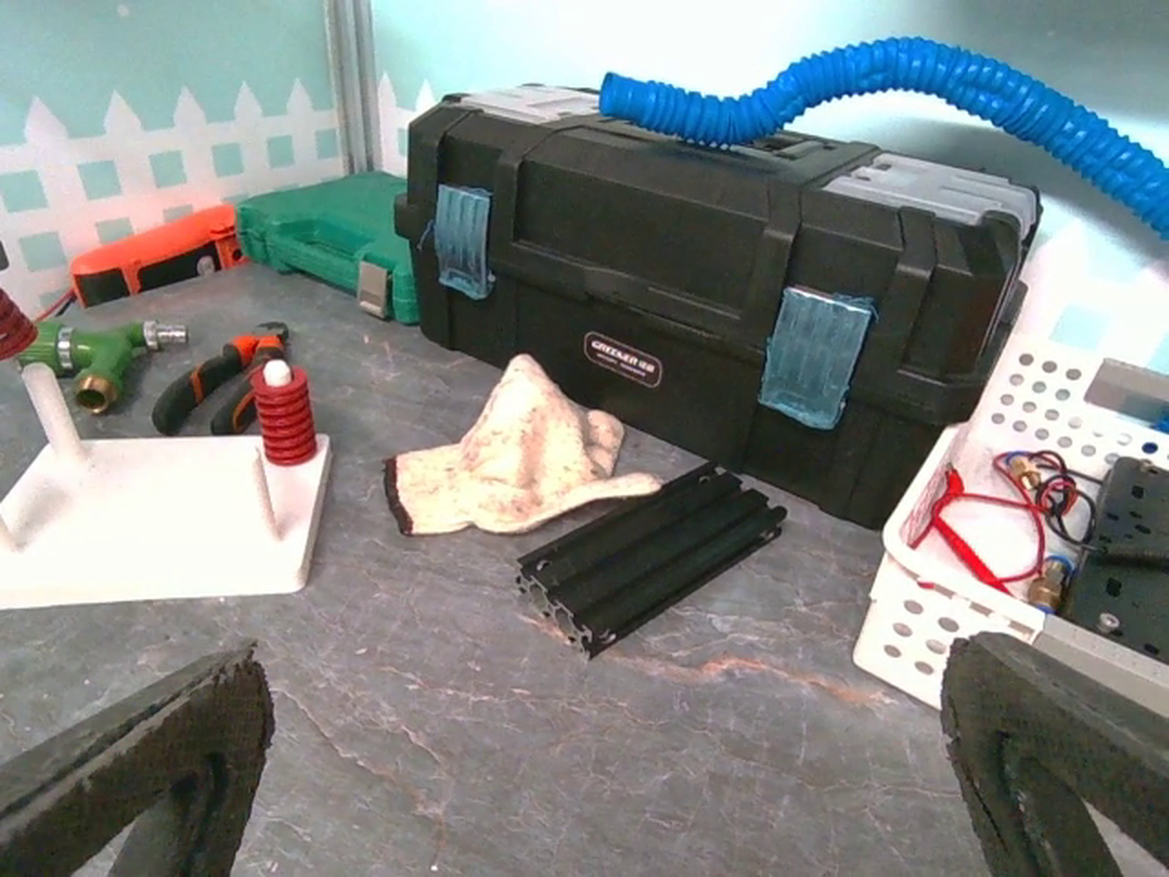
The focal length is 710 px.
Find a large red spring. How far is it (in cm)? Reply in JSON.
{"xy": [282, 388], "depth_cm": 38.2}
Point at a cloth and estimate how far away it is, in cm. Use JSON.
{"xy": [537, 457], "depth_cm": 41.3}
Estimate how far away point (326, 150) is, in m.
0.767
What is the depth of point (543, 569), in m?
0.347
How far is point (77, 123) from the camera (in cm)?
57.4
